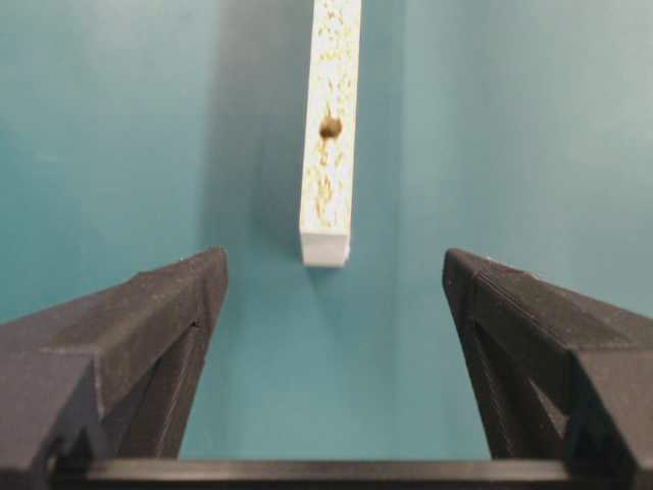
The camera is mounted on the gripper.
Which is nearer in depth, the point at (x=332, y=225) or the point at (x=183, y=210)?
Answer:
the point at (x=332, y=225)
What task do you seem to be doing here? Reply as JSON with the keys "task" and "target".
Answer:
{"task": "lining up the open gripper to grasp an object", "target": "long pale bar with a hole in it"}
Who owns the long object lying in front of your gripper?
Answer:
I can't tell who owns it from the photo.
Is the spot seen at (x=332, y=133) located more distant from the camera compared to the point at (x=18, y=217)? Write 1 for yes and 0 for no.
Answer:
0
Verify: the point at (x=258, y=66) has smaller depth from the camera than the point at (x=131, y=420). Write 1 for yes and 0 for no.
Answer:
0
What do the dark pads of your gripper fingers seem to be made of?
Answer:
They seem to be made of a dark rubber or plastic material.
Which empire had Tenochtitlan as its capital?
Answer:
Tenochtitlan was the capital of the Aztec Empire.
